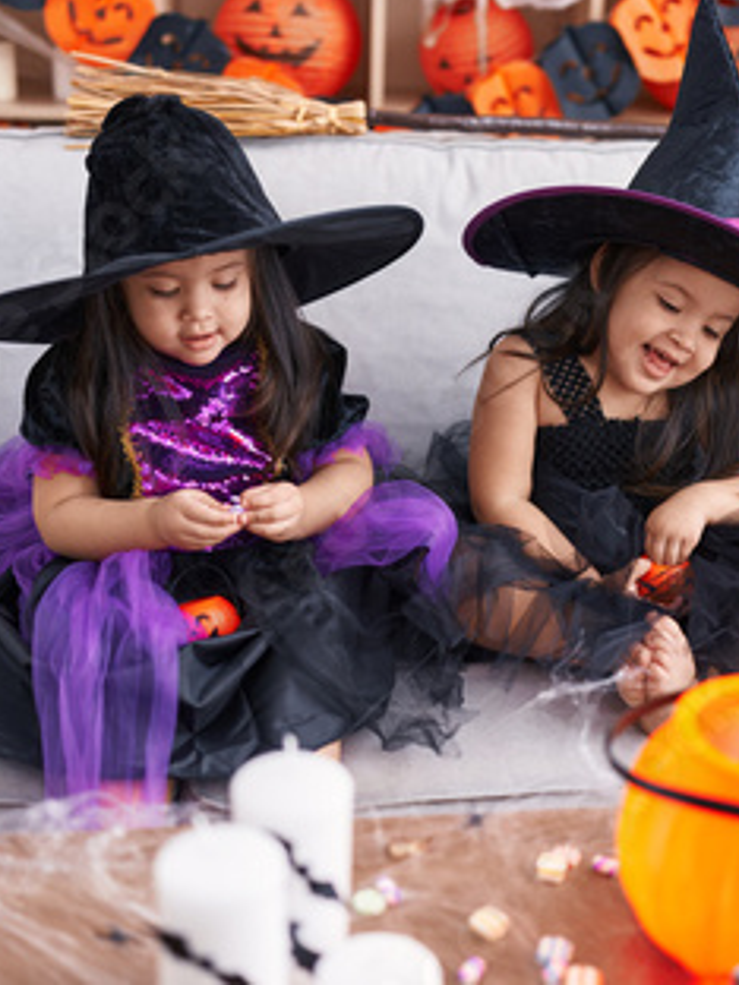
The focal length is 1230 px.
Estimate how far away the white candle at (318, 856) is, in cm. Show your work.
Opposite edges: (251, 759), (344, 938)
Real size ≈ 12.4 cm
Size in the image = √((344 − 251)² + (938 − 759)²) = 202 px
Depth = focal length × real size / size in the image = 1230 × 12.4 / 202 = 75.5 cm
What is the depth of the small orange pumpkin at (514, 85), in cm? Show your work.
Opposite edges: (468, 96), (556, 96)
Real size ≈ 20.5 cm
Size in the image = 556 − 468 = 88 px
Depth = focal length × real size / size in the image = 1230 × 20.5 / 88 = 286.5 cm
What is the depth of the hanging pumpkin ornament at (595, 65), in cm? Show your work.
Opposite edges: (567, 26), (611, 118)
Real size ≈ 23.8 cm
Size in the image = √((611 − 567)² + (118 − 26)²) = 102 px
Depth = focal length × real size / size in the image = 1230 × 23.8 / 102 = 287.0 cm
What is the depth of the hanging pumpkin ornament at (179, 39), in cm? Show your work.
Opposite edges: (139, 40), (231, 57)
Real size ≈ 20.6 cm
Size in the image = √((231 − 139)² + (57 − 40)²) = 94 px
Depth = focal length × real size / size in the image = 1230 × 20.6 / 94 = 269.6 cm
